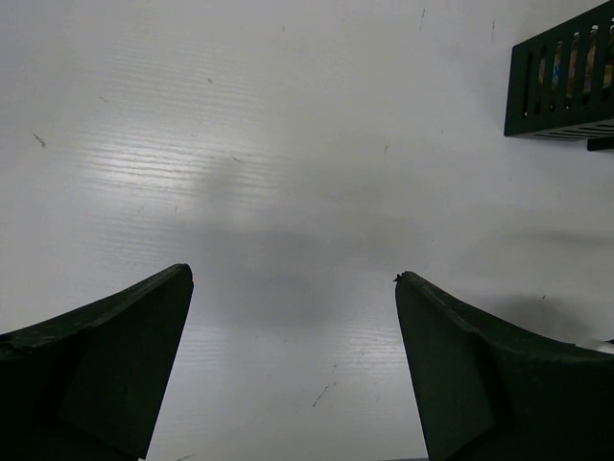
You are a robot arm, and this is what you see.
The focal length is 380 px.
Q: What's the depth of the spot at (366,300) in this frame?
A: 30.9 cm
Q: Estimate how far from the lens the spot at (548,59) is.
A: 27.4 cm
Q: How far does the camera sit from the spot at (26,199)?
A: 24.4 cm
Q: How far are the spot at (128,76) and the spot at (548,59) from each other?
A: 29.9 cm
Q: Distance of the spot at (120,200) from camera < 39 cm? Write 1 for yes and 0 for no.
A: 1
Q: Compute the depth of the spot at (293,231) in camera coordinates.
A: 28.8 cm
